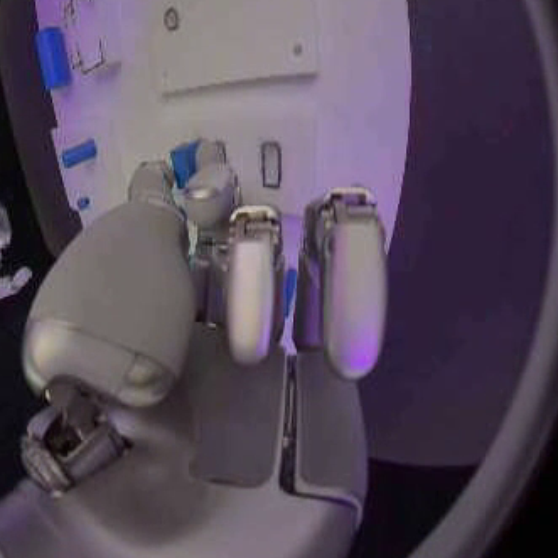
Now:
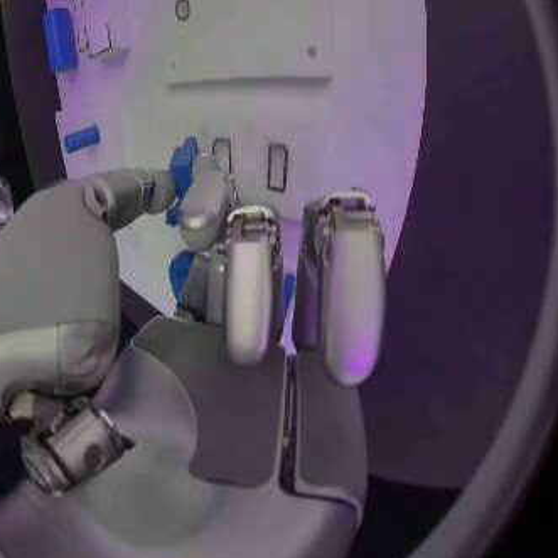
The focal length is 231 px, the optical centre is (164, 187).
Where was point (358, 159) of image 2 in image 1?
[349, 149]
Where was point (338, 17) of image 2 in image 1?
[321, 14]
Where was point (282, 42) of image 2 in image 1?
[269, 44]
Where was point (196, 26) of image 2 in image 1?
[185, 34]
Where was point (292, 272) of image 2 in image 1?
[293, 270]
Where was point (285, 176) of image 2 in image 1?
[280, 173]
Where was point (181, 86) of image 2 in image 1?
[174, 95]
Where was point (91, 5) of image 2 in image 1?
[83, 21]
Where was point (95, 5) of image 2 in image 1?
[86, 22]
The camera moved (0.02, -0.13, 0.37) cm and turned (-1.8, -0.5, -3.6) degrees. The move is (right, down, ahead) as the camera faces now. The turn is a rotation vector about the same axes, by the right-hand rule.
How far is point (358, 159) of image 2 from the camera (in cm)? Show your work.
Match in image 1: (349, 149)
Lens distortion: too large to triangulate
Depth by eye ≈ 9.7 cm
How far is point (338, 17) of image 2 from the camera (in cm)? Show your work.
Match in image 1: (321, 14)
Lens distortion: too large to triangulate
Depth by eye ≈ 8.3 cm
